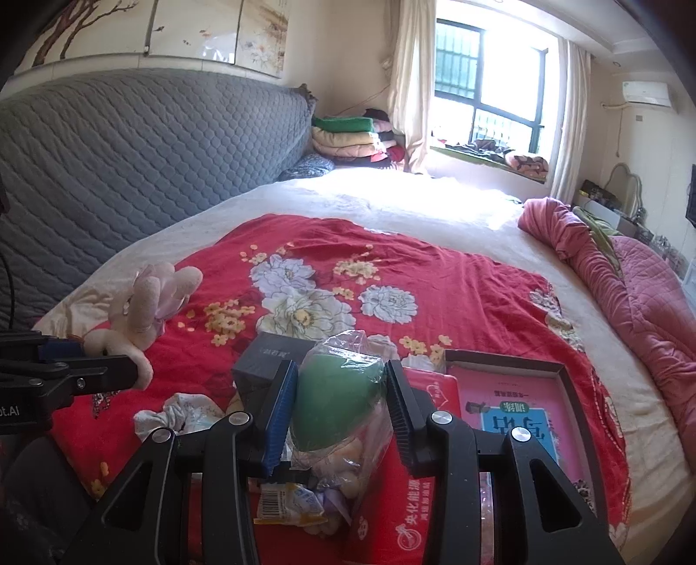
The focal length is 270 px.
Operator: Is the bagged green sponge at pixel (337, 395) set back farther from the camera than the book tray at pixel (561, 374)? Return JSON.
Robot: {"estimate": false}
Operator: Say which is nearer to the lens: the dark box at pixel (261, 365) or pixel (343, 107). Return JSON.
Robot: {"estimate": "dark box at pixel (261, 365)"}
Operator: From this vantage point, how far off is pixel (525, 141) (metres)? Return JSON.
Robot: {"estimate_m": 2.505}
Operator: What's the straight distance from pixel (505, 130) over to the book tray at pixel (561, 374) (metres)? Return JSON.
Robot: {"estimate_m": 3.671}
